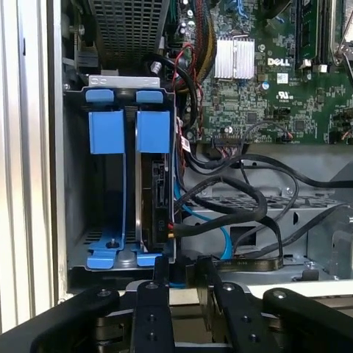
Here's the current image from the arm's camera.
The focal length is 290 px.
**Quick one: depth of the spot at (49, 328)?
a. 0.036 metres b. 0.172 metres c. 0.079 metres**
c. 0.079 metres

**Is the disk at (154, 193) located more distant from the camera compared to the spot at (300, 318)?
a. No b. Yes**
b. Yes

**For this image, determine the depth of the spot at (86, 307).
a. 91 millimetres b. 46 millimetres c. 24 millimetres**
a. 91 millimetres

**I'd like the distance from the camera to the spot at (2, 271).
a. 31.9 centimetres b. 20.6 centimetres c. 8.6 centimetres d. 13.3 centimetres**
a. 31.9 centimetres

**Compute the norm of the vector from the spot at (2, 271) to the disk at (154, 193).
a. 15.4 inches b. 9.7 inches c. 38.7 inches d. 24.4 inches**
b. 9.7 inches

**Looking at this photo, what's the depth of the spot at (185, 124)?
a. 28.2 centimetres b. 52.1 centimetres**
a. 28.2 centimetres

